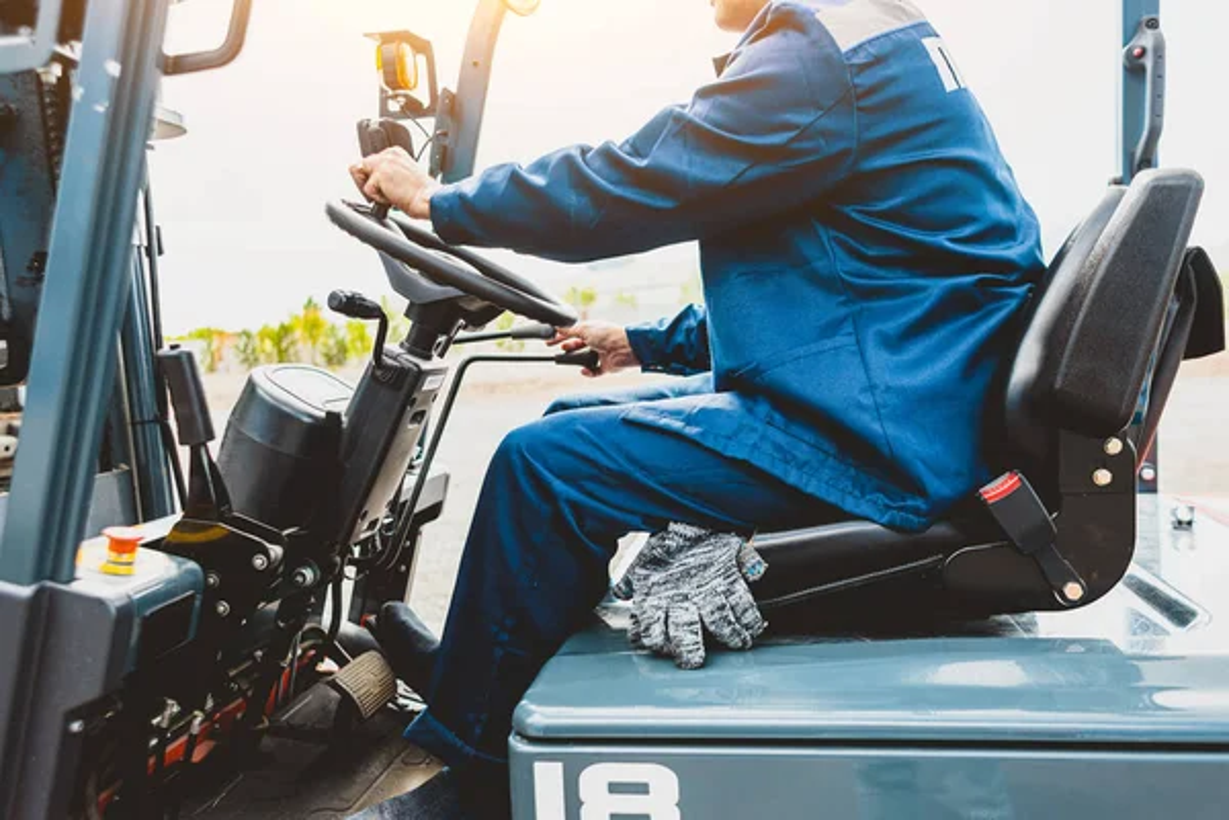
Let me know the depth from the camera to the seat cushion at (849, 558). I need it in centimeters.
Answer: Roughly 170.2 cm.
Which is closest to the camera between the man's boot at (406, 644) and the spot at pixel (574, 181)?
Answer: The spot at pixel (574, 181).
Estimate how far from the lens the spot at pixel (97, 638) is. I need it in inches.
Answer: Roughly 59.4 in.
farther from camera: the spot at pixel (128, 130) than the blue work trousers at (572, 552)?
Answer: Nope.
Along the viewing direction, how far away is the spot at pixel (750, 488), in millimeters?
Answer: Roughly 1732 mm.
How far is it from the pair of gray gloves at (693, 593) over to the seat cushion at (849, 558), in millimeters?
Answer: Roughly 182 mm.
